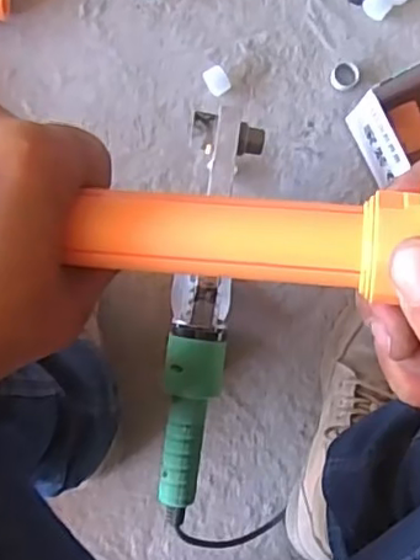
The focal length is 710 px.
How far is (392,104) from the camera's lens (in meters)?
0.696

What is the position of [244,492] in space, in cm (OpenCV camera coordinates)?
(3.8, 22.4, 74.8)

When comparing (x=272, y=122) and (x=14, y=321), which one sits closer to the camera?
(x=14, y=321)

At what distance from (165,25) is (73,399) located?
427mm

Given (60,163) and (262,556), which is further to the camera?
(262,556)

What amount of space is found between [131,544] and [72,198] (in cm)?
59.7

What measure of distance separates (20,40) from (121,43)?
10.1 centimetres

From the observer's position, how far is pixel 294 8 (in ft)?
2.524

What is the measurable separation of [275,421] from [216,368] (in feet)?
0.477

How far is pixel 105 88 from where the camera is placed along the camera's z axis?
0.762m

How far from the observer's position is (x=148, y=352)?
2.448ft

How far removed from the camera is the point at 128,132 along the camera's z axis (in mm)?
765

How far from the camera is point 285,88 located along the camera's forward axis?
2.512 ft

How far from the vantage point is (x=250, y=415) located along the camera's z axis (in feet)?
2.465

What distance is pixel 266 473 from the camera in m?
0.750

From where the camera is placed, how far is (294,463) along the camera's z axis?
75.0 centimetres

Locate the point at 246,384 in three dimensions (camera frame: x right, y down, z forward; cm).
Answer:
(4.0, 11.1, 75.1)

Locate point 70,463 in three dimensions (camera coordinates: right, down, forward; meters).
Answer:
(-0.105, 0.141, 0.564)

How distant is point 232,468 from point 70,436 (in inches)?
9.90

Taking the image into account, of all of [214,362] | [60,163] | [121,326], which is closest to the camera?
[60,163]

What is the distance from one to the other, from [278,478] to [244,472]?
3.7 cm

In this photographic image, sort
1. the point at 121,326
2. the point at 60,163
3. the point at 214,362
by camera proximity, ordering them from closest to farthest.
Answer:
the point at 60,163, the point at 214,362, the point at 121,326
